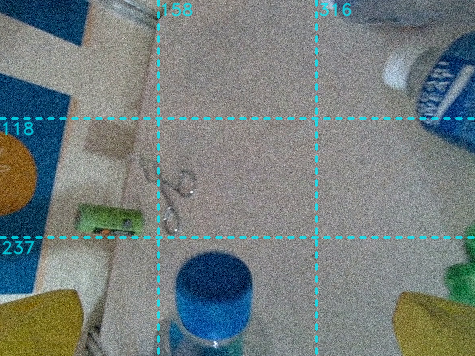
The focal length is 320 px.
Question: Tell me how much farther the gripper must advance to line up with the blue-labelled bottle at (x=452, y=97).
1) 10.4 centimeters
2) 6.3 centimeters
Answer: 1

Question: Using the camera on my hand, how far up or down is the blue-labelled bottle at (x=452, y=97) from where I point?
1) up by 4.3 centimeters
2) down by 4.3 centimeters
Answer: 1

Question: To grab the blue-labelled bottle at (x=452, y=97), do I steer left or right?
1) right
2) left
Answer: 1

